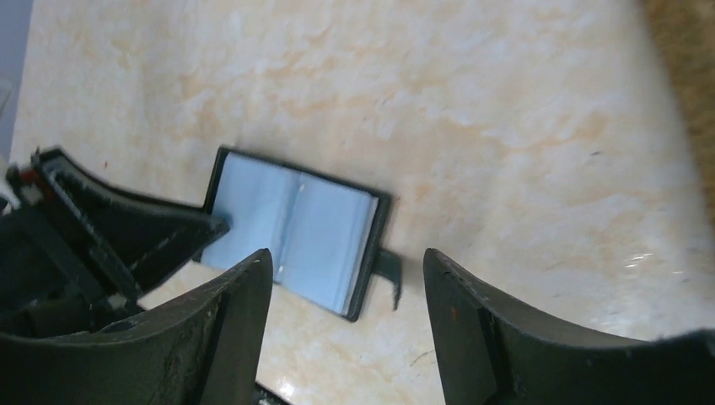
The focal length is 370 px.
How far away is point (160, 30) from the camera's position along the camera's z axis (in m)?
0.382

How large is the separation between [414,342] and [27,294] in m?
0.246

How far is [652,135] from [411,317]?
0.190 meters

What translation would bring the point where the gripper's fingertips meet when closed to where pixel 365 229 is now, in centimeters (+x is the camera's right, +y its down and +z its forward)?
(1.0, -0.3, 12.2)

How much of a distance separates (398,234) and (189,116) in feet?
0.807

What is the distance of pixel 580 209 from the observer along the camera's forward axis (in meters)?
0.225

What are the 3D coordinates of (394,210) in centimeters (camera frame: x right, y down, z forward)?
(2.7, 0.4, 27.5)

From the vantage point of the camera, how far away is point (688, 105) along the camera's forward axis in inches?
7.90

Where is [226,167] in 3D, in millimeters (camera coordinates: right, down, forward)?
(-115, -33, 318)

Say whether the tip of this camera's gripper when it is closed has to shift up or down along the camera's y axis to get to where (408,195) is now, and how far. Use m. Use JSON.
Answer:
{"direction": "up", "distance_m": 0.028}

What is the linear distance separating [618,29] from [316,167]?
8.74 inches

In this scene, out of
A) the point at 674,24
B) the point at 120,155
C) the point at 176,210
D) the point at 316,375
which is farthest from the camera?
the point at 120,155

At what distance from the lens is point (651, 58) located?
0.687 feet

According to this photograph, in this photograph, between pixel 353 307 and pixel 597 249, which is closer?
pixel 597 249

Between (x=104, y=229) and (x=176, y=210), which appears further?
(x=176, y=210)

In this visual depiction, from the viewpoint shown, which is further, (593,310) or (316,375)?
(316,375)

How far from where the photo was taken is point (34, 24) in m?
0.482

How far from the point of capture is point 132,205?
23.9 cm

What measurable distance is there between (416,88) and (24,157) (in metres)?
0.549

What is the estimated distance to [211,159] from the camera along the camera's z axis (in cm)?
35.1

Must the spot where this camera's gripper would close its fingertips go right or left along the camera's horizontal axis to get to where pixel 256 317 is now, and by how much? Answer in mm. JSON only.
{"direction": "left", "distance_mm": 30}

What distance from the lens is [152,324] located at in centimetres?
7.3

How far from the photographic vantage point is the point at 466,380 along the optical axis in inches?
3.70

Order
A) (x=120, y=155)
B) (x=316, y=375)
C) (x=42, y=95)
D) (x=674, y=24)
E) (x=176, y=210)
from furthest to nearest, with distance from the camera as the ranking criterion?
(x=42, y=95)
(x=120, y=155)
(x=316, y=375)
(x=176, y=210)
(x=674, y=24)

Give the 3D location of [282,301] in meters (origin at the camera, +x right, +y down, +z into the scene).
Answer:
(-0.066, 0.084, 0.318)

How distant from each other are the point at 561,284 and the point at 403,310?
10.8 centimetres

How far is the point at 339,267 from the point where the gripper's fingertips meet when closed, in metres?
0.135
